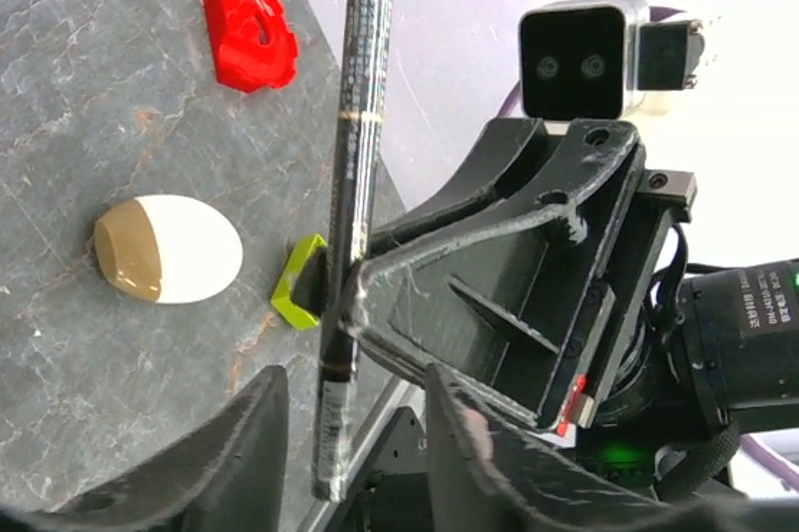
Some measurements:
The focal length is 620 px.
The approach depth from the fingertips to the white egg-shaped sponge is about 0.153 m.
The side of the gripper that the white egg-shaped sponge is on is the left.
